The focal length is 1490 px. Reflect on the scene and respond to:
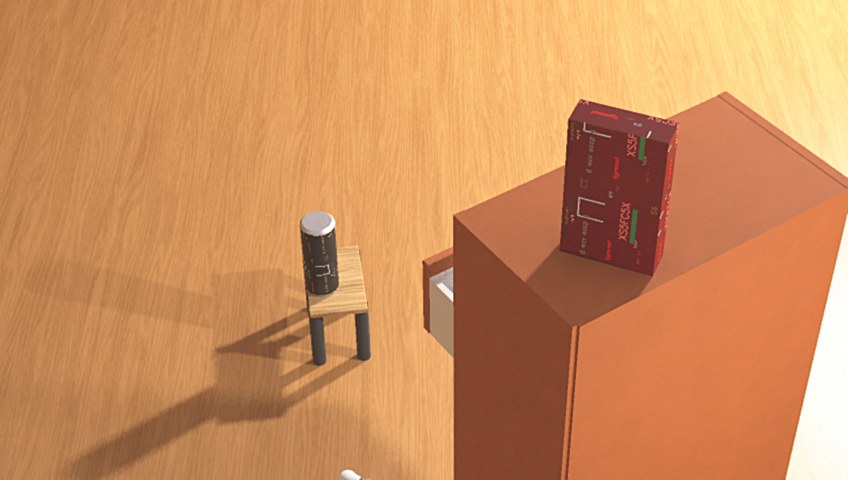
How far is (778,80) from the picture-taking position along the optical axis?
2.900 m

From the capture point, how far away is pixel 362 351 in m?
2.341

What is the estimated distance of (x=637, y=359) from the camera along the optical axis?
5.141ft

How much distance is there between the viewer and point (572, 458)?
1606 mm

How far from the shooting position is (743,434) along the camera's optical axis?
5.943 ft

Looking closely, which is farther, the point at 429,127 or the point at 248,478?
the point at 429,127

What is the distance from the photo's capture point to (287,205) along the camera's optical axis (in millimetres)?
2641

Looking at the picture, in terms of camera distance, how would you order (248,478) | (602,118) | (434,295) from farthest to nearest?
(248,478) > (434,295) > (602,118)

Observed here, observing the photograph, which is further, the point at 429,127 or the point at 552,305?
the point at 429,127

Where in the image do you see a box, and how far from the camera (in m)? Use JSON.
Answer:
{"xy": [617, 186], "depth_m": 1.464}

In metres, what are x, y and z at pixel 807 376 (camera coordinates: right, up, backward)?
(0.469, -0.167, -1.822)

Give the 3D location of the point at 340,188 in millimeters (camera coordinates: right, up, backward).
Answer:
(-150, 92, -2674)

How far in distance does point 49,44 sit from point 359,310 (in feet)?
3.681

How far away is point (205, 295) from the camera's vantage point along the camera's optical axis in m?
2.472

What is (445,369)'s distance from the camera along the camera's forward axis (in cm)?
234.0

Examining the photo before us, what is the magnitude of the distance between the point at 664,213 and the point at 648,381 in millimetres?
216

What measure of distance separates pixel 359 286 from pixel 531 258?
79.9 cm

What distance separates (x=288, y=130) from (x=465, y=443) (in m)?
1.130
